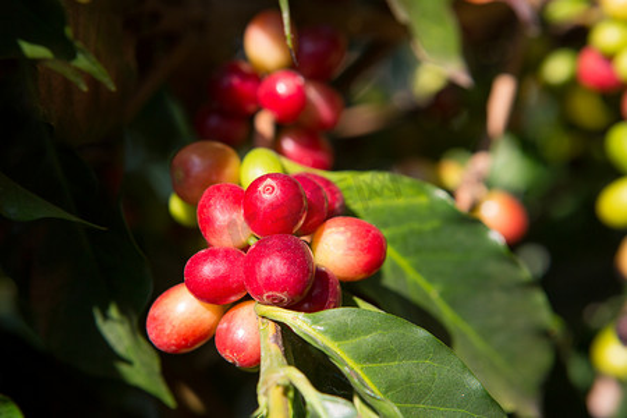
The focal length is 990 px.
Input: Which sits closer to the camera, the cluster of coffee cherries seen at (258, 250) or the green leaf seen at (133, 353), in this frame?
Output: cluster of coffee cherries
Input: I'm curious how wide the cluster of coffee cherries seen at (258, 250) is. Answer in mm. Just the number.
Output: 40
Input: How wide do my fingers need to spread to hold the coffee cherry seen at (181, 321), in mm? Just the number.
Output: 13
